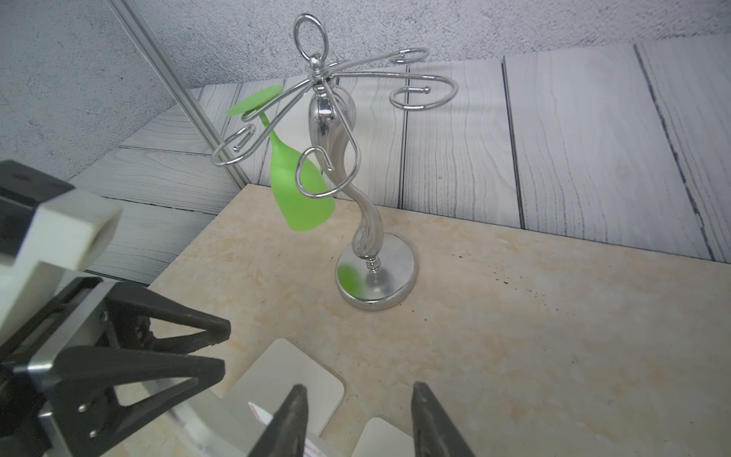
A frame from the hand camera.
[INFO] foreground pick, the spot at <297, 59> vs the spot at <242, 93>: the spot at <297, 59>
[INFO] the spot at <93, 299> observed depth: 0.157 m
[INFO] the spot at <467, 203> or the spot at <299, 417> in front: the spot at <299, 417>
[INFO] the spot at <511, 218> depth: 0.451 m
